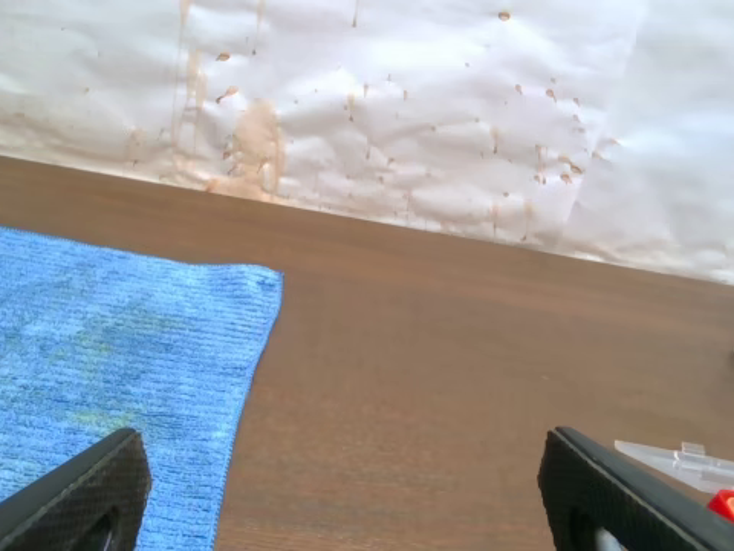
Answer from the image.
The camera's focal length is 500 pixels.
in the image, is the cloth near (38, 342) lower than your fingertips No.
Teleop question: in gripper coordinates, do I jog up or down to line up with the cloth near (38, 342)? Move down.
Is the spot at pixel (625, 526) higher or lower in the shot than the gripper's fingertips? In the shot, the spot at pixel (625, 526) appears lower than the gripper's fingertips.
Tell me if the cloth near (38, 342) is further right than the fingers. No
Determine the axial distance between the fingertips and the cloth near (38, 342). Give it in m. Looks like 0.205 m.
